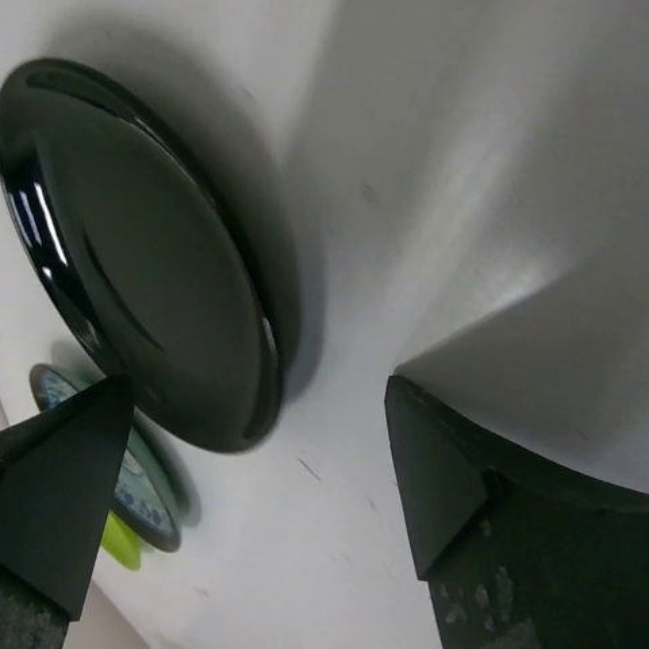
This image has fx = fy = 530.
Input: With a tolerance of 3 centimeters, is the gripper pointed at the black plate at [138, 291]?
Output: no
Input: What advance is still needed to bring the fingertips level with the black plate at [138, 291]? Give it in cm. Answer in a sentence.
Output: Counting only the direction the gripper points, the black plate at [138, 291] is ahead of the jaw tips by 6.0 centimeters.
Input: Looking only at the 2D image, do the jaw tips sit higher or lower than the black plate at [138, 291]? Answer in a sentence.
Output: In the 2D image, the jaw tips appear lower than the black plate at [138, 291].
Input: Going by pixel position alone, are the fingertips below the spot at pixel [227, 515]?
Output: No.
